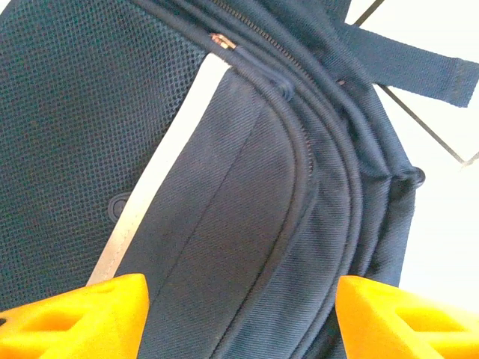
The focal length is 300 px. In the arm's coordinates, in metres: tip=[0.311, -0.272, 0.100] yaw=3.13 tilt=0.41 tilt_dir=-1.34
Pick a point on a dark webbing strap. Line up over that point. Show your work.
Dark webbing strap: at (408, 66)
Spot straight below the gripper: (248, 260)
Offset right in the picture ≈ 0.086 m
Offset up in the picture ≈ 0.095 m
Picture right, in the arm's axes = (cos(yaw), sin(yaw)) = (cos(3.13), sin(3.13)) = (-1.000, 0.012)
Picture up, in the arm's axes = (-sin(yaw), cos(yaw)) = (-0.012, -1.000)
Move = offset right · picture right + offset up · picture up = 0.086 · (-1.000, 0.012) + 0.095 · (-0.012, -1.000) = (-0.087, -0.094) m
Target = tip + move = (0.311, -0.272) + (-0.087, -0.094) = (0.224, -0.366) m
Length of the move = √((-0.087)² + (-0.094)²) = 0.128 m
Lined up to begin with (within 0.02 m)? 0.128 ≥ 0.02, so no
